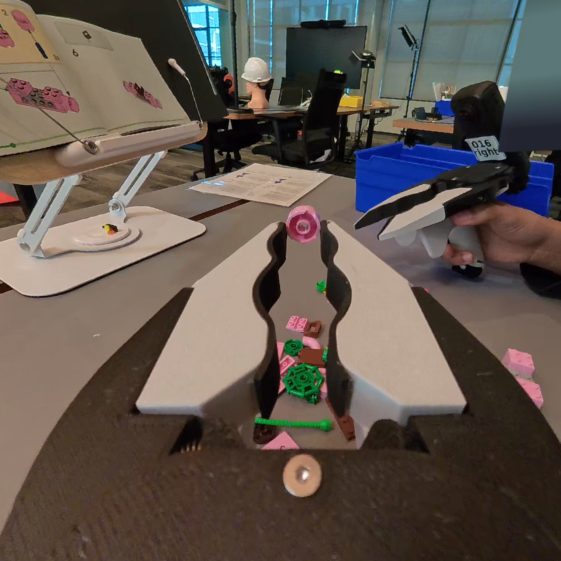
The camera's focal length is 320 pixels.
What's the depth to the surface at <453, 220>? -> 29.7 centimetres
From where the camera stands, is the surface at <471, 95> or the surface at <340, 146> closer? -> The surface at <471, 95>
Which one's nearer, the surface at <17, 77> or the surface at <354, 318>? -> The surface at <354, 318>
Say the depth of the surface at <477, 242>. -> 34.3 centimetres
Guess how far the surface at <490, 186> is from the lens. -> 27.5 centimetres
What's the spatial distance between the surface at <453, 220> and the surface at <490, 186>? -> 4.3 centimetres
